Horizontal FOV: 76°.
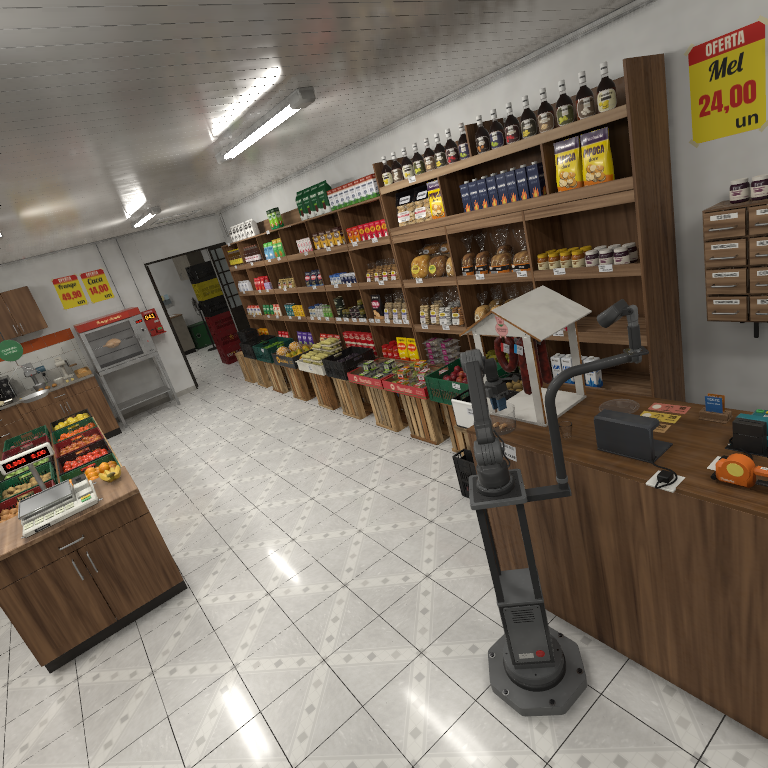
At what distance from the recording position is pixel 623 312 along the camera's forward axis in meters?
1.47

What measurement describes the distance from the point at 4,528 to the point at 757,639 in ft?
11.59

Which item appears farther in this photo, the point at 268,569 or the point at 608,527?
the point at 268,569

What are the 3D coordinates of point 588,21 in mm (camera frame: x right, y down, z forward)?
(1052, -1864, 2524)

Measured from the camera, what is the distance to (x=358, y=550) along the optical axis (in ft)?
10.03

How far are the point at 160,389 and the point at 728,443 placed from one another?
289.25 inches

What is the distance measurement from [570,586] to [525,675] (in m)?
0.40

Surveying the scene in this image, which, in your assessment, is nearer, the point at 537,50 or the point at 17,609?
the point at 17,609

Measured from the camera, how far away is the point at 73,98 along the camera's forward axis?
163.7cm

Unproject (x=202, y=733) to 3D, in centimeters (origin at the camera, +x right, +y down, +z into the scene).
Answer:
(-80.0, 154.1, 216.4)

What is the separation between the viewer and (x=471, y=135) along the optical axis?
9.950ft

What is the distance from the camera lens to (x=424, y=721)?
6.414ft

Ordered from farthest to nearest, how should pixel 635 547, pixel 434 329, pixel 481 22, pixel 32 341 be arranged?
pixel 32 341 → pixel 434 329 → pixel 481 22 → pixel 635 547

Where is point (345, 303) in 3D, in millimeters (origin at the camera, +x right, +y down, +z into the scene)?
(-421, -880, 5363)

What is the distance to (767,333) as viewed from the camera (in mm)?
2508

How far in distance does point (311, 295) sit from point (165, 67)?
4.25 meters

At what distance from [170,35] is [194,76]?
38.3 centimetres

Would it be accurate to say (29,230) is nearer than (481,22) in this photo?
No

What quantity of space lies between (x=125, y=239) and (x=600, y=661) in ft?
24.84

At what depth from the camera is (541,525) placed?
2.07m

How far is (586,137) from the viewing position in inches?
99.23

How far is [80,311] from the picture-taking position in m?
6.87

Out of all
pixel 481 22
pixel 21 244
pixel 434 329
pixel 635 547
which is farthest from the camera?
pixel 21 244
